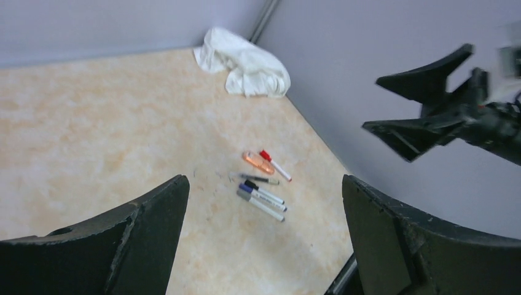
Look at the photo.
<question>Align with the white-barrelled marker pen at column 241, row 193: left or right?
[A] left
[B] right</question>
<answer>A</answer>
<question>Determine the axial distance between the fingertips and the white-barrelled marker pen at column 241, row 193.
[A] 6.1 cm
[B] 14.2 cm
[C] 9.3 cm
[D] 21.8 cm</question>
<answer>D</answer>
